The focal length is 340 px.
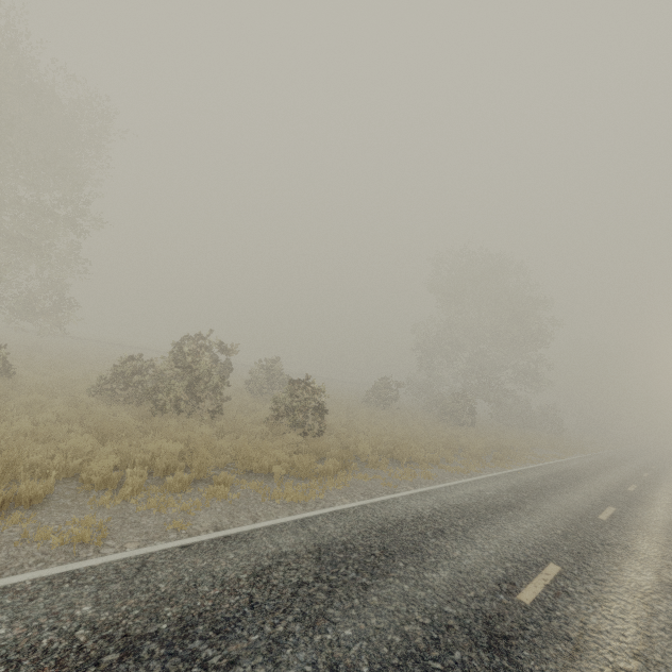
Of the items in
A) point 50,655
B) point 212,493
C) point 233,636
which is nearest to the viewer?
point 50,655

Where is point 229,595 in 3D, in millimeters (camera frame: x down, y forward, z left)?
(3161, 4106, 1293)

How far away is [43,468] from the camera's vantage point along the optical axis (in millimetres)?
6625

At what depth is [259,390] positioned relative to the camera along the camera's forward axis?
21.7 meters

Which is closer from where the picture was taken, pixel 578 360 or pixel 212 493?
pixel 212 493

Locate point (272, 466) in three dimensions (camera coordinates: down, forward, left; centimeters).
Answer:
(358, 927, 172)

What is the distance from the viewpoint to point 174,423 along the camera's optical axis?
36.2 ft

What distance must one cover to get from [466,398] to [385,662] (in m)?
26.9

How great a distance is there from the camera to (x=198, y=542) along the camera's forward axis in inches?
204

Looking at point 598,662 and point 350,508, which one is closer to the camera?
point 598,662

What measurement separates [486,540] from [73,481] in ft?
27.5

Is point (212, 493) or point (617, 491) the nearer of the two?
point (212, 493)

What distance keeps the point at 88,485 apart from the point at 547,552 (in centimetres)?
920

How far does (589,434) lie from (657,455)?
43.4 feet

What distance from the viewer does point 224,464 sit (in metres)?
9.08

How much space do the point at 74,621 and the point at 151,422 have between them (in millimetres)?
7779

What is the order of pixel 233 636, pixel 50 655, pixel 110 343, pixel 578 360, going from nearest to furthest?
1. pixel 50 655
2. pixel 233 636
3. pixel 110 343
4. pixel 578 360

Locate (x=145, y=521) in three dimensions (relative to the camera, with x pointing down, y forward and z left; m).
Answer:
(3.17, 5.77, 3.24)
